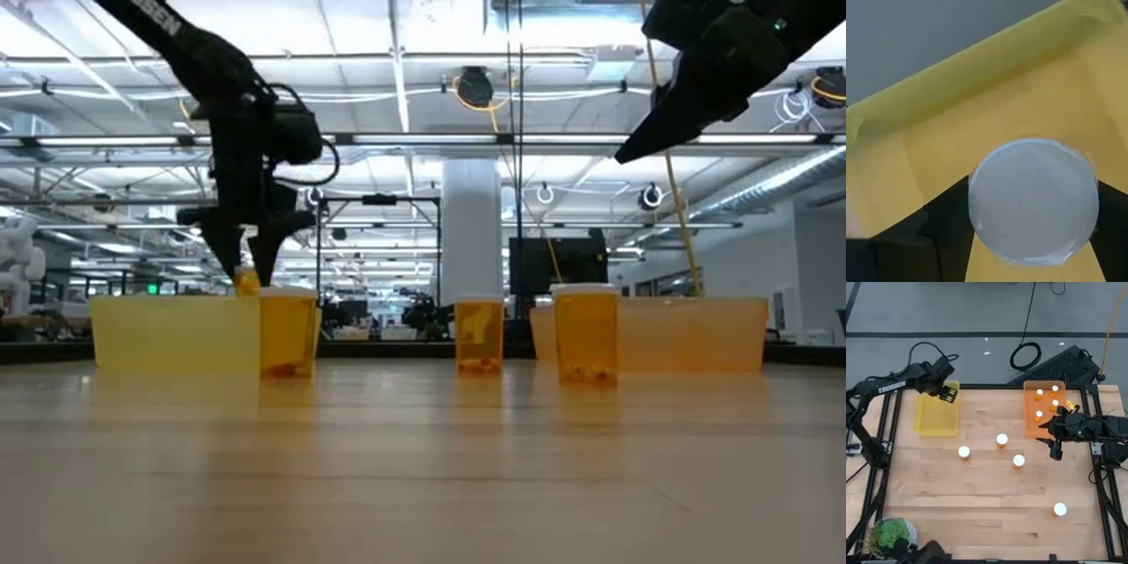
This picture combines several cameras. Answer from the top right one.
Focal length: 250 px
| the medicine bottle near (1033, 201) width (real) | 43 mm |
